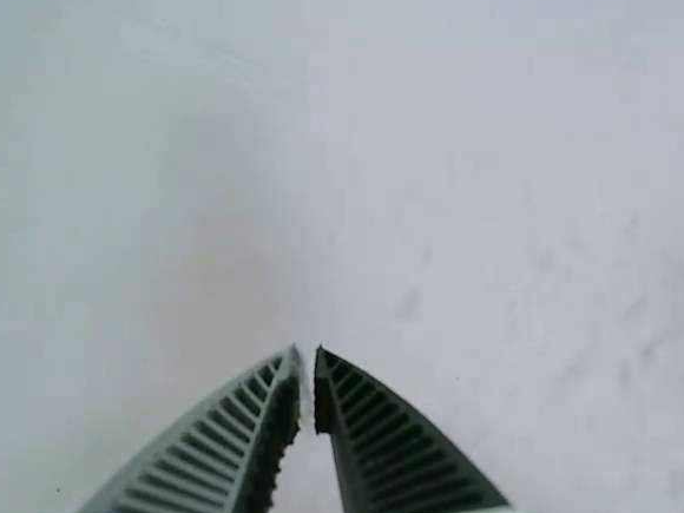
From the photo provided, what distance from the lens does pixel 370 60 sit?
0.885 feet

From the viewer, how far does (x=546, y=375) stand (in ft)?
0.685

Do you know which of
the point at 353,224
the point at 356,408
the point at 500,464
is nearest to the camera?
the point at 356,408

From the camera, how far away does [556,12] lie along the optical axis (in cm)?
26.0

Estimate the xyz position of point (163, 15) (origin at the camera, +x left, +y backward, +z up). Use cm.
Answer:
(10.2, -30.5, 13.7)

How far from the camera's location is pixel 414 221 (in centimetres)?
23.8

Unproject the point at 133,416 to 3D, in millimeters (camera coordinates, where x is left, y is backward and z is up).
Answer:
(92, -234, -71)

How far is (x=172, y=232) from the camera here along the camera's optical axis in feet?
0.851

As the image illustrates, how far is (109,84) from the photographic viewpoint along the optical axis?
297mm

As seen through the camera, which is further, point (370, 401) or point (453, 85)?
point (453, 85)

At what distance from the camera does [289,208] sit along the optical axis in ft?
0.826

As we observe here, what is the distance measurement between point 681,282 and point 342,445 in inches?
6.87

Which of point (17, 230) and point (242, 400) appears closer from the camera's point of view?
point (242, 400)

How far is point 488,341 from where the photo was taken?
0.217 metres

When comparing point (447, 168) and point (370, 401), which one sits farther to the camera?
point (447, 168)

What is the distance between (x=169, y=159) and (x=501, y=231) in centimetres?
16.8

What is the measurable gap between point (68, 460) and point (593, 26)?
12.25 inches

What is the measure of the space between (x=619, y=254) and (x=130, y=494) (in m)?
0.203

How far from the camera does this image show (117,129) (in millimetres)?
286

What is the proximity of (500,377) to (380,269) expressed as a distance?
0.066m

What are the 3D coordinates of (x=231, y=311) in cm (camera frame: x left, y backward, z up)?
(5.0, -24.1, -2.5)

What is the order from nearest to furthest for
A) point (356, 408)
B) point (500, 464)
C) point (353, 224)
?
1. point (356, 408)
2. point (500, 464)
3. point (353, 224)

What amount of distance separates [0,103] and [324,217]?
0.213 m
